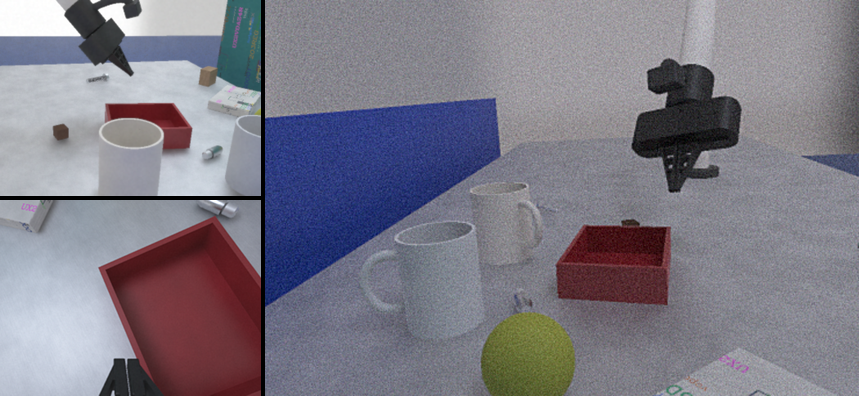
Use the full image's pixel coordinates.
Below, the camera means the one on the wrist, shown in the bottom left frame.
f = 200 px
(1) Does the tray lie left or right of the jaws?
Solution: right
(2) Which side would I find the plug on relative to my fingers, left or right?
Solution: right
(3) Tell me how much farther the gripper must advance to line up with the tray. Report lengths in cm.
Solution: 9.3
